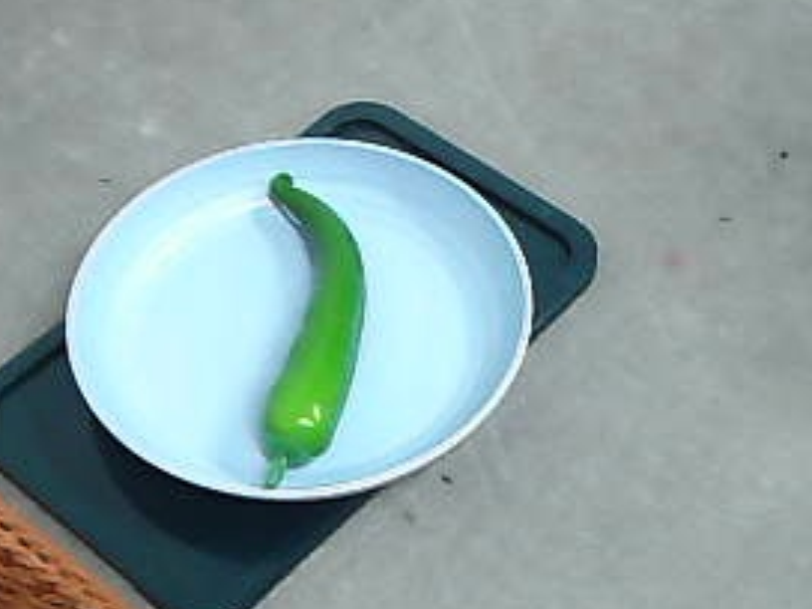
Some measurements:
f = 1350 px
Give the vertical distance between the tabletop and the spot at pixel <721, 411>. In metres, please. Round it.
0.00 metres
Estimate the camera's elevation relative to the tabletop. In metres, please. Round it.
0.47 metres
